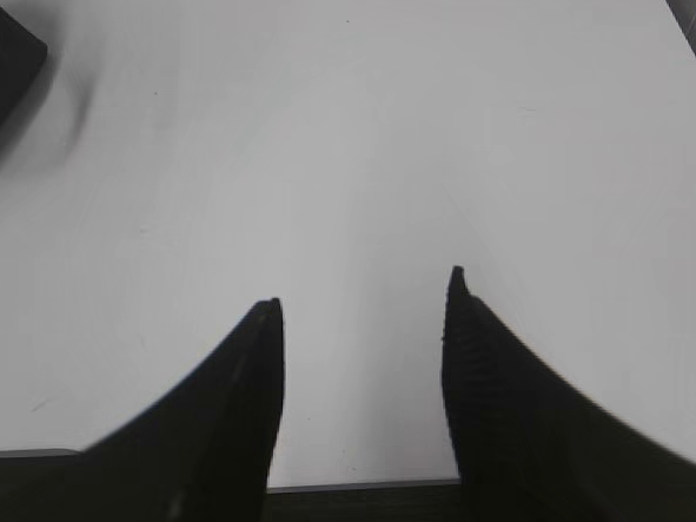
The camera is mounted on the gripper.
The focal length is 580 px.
### am i left of the lunch bag at (x=8, y=68)
no

### What's the approach distance from the fingertips to the lunch bag at (x=8, y=68) (mm)?
approximately 359 millimetres

